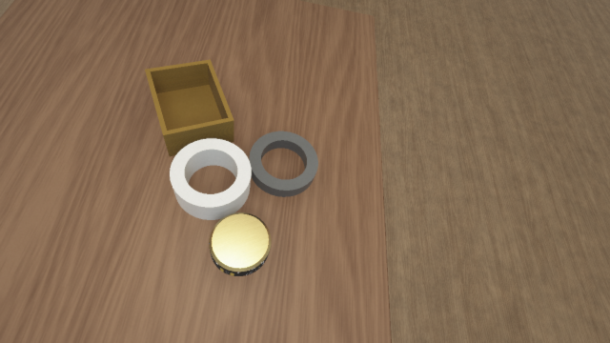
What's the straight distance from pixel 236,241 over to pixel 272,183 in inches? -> 4.3 in
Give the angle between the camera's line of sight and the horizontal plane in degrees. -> 59 degrees
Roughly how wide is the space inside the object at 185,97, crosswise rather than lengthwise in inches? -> 3.7 in
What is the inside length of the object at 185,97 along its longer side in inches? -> 4.8 in
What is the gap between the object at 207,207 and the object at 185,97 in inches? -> 0.6 in
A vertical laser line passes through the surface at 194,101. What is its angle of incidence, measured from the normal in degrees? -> 0 degrees
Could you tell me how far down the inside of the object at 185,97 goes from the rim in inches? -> 2.1 in
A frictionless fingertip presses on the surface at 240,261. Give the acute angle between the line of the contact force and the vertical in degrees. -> 0 degrees
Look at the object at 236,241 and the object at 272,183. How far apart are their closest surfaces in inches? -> 2.2 in
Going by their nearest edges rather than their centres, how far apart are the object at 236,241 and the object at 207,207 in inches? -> 0.4 in
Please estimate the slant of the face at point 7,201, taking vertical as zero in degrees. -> 90 degrees
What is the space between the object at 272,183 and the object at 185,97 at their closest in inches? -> 1.5 in
